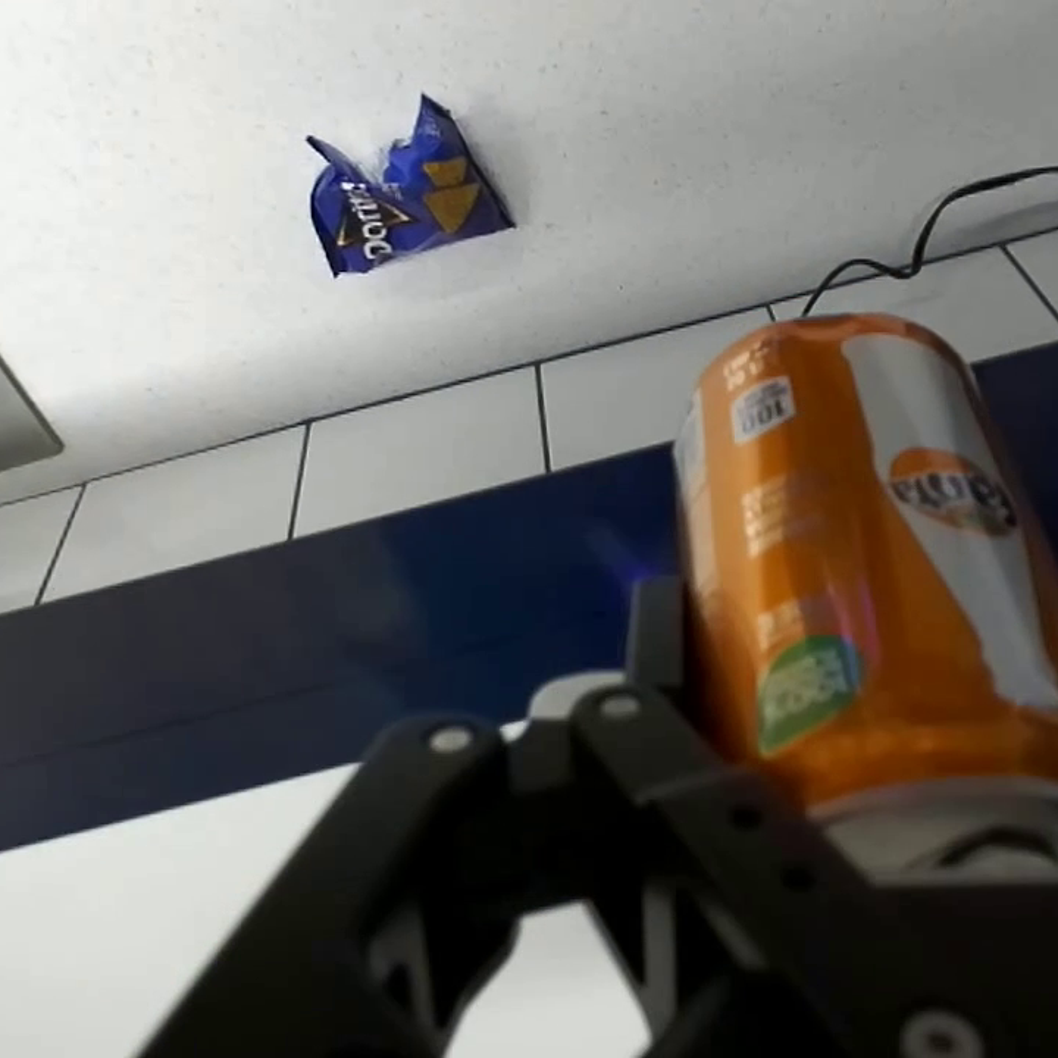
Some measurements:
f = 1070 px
[request] check: width of the orange can < 0.024 metres?
[reply] Nope
